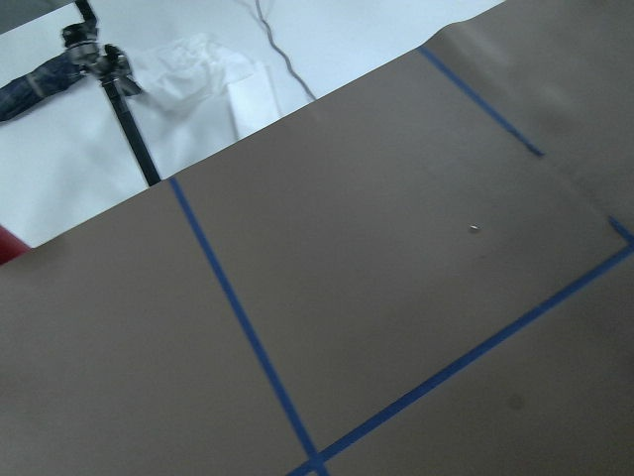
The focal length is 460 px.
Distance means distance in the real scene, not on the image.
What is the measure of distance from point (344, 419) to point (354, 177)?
0.280 meters

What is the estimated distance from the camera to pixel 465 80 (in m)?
0.613

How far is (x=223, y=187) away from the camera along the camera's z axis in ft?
1.913

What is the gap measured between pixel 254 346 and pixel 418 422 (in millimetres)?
179

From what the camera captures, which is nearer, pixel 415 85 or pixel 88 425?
pixel 88 425

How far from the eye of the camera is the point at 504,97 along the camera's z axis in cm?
59.1

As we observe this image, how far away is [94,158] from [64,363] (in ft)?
1.168

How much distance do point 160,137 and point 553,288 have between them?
60.6cm

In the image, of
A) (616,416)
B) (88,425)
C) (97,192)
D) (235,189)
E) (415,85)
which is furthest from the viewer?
(97,192)

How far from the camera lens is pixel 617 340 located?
0.442m

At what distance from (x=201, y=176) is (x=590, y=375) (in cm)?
48.6

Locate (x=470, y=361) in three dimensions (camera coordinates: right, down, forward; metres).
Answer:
(0.149, 0.118, 0.450)

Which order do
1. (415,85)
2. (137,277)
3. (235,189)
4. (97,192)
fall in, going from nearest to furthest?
(137,277)
(235,189)
(415,85)
(97,192)

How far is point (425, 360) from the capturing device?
45.6cm

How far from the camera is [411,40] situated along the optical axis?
0.769m

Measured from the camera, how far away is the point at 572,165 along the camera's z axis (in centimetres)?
53.5

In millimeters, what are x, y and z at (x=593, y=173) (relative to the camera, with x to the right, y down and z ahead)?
(316, -77, 526)

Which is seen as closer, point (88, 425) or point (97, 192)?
point (88, 425)

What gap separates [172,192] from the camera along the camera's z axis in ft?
1.935

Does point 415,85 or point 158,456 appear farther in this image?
point 415,85

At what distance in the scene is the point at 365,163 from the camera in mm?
573

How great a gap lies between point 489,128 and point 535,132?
0.175ft

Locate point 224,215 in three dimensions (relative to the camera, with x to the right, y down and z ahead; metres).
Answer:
(-0.114, -0.031, 0.564)
